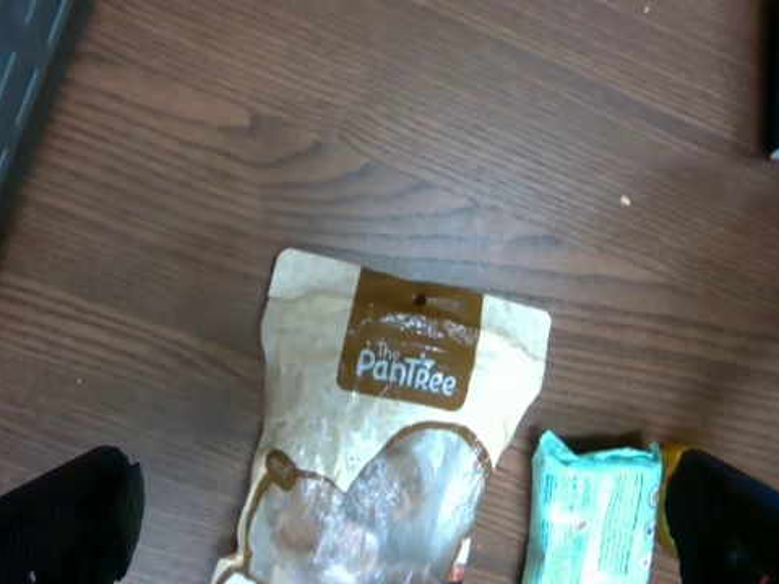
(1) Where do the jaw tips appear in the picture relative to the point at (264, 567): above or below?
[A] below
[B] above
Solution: [B] above
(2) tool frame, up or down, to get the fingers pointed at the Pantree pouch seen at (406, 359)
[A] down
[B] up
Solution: [A] down
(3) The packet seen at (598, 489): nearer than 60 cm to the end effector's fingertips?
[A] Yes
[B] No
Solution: [A] Yes
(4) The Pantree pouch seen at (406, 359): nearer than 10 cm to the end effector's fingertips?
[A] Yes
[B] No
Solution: [B] No
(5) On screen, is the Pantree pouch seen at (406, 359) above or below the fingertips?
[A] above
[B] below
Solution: [A] above
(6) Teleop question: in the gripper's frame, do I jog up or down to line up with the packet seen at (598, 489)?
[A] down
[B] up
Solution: [A] down
